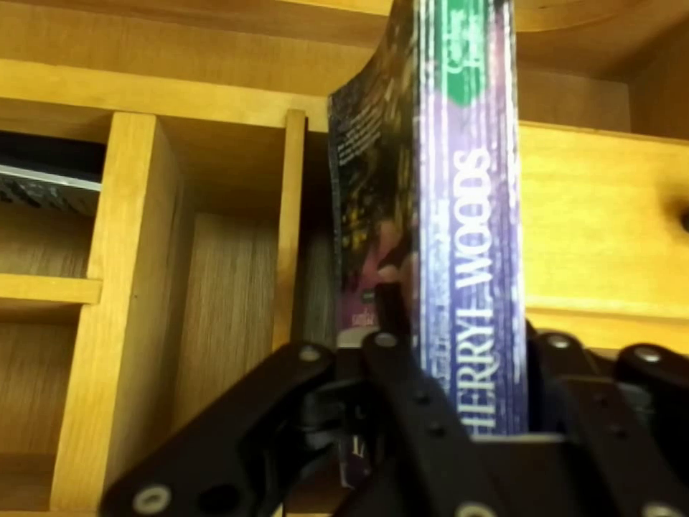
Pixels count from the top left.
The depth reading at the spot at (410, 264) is 139 millimetres.
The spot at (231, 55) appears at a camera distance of 390 millimetres.
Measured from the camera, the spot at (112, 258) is 209 millimetres away.
